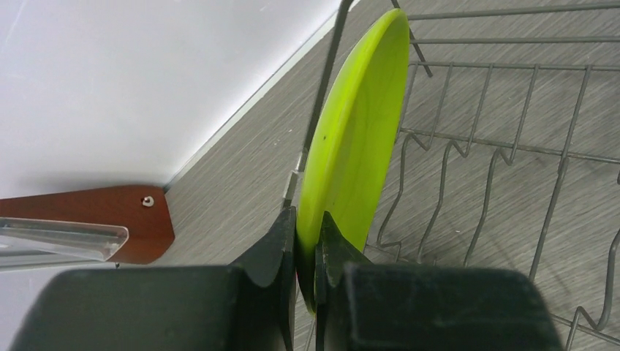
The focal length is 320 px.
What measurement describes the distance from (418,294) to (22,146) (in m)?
0.486

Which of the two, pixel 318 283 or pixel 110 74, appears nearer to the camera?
pixel 318 283

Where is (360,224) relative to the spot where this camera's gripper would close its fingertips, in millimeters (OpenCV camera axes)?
(34, 11, 43)

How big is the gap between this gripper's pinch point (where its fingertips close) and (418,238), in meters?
0.173

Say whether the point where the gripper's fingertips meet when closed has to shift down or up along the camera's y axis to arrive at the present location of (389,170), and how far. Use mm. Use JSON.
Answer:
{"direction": "up", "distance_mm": 24}

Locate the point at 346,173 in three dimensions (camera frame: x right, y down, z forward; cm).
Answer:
(1.9, -0.1, 17.0)

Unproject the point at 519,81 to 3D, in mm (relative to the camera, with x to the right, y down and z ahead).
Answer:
(172, -78, 256)

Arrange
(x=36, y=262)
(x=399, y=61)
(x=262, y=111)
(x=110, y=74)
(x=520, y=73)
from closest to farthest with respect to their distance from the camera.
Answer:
(x=399, y=61), (x=520, y=73), (x=110, y=74), (x=262, y=111), (x=36, y=262)

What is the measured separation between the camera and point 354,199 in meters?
0.183

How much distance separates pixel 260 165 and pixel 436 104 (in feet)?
0.717

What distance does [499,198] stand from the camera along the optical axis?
9.95 inches

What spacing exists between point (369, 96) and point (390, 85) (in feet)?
0.062

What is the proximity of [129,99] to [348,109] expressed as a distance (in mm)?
360

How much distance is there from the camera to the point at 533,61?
0.252 meters

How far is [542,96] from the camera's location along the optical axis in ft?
0.807

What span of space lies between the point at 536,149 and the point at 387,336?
26.7cm

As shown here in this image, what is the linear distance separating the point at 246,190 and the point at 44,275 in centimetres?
41.9

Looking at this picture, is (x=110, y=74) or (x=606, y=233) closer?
(x=606, y=233)

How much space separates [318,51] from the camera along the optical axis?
377 millimetres

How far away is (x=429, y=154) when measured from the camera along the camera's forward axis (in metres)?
0.288

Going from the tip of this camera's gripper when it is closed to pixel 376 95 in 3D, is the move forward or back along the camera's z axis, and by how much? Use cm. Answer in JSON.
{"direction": "forward", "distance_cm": 1.9}

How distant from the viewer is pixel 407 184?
296 mm

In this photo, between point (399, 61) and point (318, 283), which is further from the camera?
point (399, 61)

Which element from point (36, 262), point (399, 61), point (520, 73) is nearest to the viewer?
point (399, 61)

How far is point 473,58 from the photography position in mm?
278

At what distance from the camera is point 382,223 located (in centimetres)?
29.4

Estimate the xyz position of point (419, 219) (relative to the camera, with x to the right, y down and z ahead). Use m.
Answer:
(0.099, 0.039, 0.286)
